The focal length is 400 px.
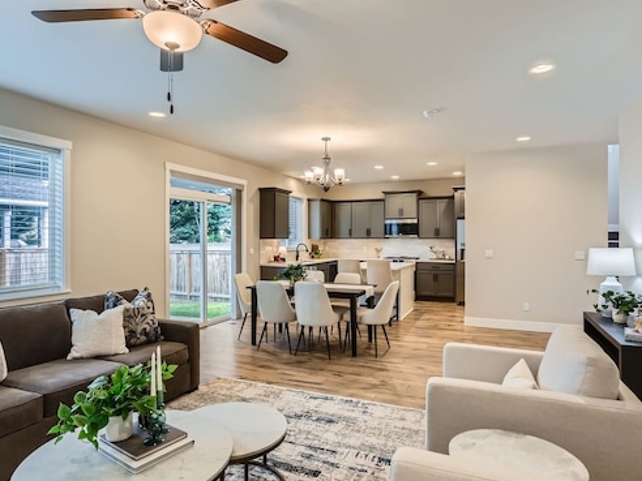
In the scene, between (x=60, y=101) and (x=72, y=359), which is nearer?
(x=72, y=359)

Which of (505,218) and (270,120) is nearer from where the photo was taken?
(270,120)

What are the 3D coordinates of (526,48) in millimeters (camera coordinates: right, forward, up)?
(1412, 2799, 1319)

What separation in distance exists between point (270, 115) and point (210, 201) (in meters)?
2.53

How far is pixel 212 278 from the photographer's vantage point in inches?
257

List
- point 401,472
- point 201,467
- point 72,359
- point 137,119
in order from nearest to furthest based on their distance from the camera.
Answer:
point 401,472
point 201,467
point 72,359
point 137,119

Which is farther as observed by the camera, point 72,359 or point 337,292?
point 337,292

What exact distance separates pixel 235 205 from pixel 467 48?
15.7 ft

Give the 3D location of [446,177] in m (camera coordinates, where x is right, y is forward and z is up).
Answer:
(2.80, 9.02, 1.39)

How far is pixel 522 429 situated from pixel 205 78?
3211 mm

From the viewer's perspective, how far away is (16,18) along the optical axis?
7.70 feet

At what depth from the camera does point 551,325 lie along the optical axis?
19.6ft

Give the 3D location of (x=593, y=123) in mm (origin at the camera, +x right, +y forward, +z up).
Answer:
(3112, 4659, 1342)

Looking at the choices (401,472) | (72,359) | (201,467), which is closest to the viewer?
(401,472)

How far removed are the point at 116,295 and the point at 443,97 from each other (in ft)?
11.6

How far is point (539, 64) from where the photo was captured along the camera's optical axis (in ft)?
10.0

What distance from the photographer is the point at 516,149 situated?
6023 millimetres

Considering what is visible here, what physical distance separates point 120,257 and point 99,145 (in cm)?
124

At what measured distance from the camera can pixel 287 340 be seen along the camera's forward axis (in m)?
5.40

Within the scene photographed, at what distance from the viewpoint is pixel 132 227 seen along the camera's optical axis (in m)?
4.68

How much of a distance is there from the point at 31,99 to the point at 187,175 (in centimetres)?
213

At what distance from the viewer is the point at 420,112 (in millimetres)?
4185

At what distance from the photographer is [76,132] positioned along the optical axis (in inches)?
159
